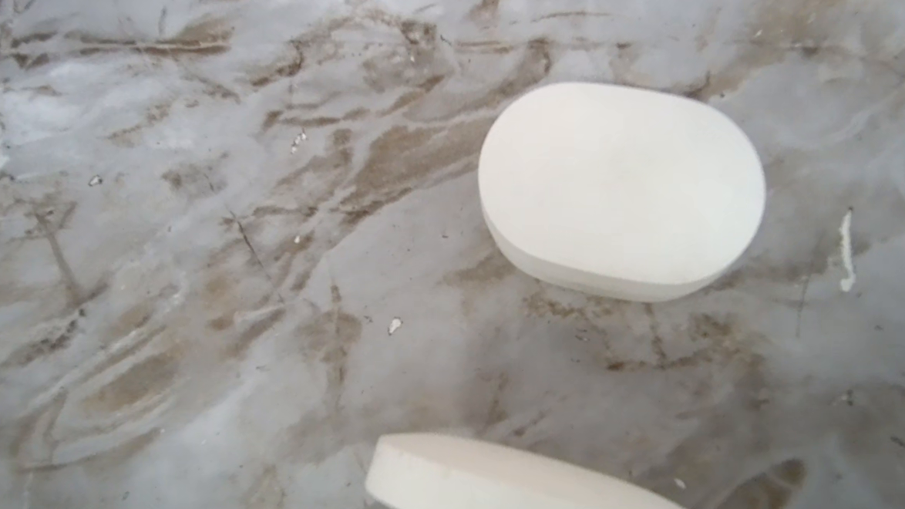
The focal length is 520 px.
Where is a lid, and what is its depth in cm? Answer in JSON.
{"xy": [539, 507], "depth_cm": 7.1}
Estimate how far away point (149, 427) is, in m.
0.138
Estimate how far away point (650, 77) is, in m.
0.140
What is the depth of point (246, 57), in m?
0.159
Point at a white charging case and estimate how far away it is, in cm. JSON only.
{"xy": [617, 176], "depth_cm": 10.9}
